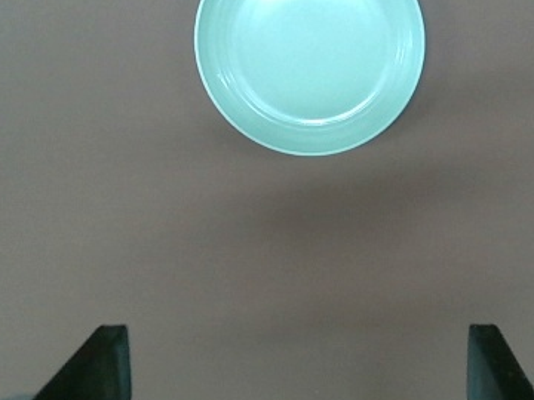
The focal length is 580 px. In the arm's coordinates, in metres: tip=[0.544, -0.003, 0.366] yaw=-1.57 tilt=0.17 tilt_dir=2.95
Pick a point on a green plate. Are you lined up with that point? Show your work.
Green plate: pixel (310, 28)
Spot straight below the gripper: (338, 88)
Error right in the picture ≈ -0.023 m
Error up in the picture ≈ 0.053 m
Picture right, in the arm's axes = (cos(yaw), sin(yaw)) = (cos(-1.57), sin(-1.57)) = (0.001, -1.000)
Picture up, in the arm's axes = (-sin(yaw), cos(yaw)) = (1.000, 0.001)
Move = error right · picture right + error up · picture up = -0.023 · (0.001, -1.000) + 0.053 · (1.000, 0.001) = (0.053, 0.023) m
Target = tip + move = (0.544, -0.003) + (0.053, 0.023) = (0.597, 0.020) m
Distance to move = √(0.053² + 0.023²) = 0.058 m
Lined up (within 0.02 m)? 0.058 ≥ 0.02, so no
